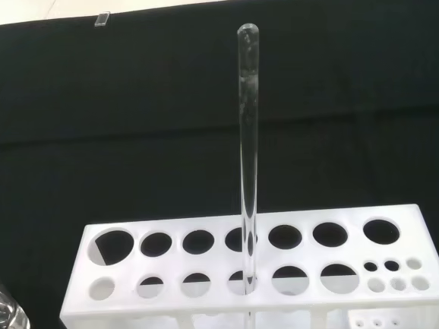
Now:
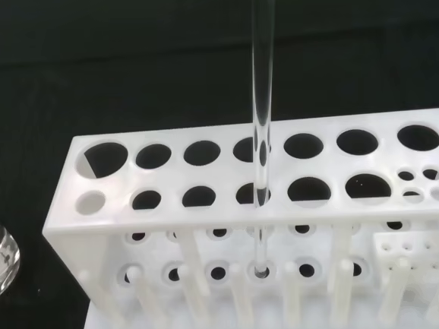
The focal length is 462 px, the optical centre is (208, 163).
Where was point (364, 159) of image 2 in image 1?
[336, 250]
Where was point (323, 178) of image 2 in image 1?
[302, 268]
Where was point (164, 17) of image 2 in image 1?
[161, 99]
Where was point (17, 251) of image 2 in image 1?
[28, 324]
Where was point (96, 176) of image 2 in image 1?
[106, 263]
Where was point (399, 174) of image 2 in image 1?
[365, 265]
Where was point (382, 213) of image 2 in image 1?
[351, 301]
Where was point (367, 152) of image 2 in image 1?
[338, 244]
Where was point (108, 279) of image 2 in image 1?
out of view
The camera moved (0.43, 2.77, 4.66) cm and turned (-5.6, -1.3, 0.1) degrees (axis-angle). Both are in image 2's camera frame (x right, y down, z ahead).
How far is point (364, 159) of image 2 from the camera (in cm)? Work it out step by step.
Same point in image 1: (336, 250)
Lens distortion: small
With the camera's turn undone = (336, 250) rotated by (5.6, 1.3, -0.1) degrees = (346, 204)
Disparity in y = 204 - 159 = 45 px
Pixels from centre = 204 - 163 = 41 px
Depth = (focal length * move down - pixels from centre * move ahead) / disparity = (462 * 2.77 - 41 * 4.66) / 45 = (1279.74 - 191.06) / 45 = 1088.68 / 45 = 24.2 cm
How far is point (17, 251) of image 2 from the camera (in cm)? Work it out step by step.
Same point in image 1: (28, 324)
Lens distortion: small
With the camera's turn undone = (28, 324) rotated by (5.6, 1.3, -0.1) degrees = (45, 274)
Disparity in x = 45 - 17 = 28 px
Pixels from centre = 45 - 208 = -163 px
Depth = (focal length * move right - pixels from centre * move ahead) / disparity = (462 * 0.43 - (-163) * 4.66) / 28 = (198.66 - (-759.58)) / 28 = 958.24 / 28 = 34.2 cm
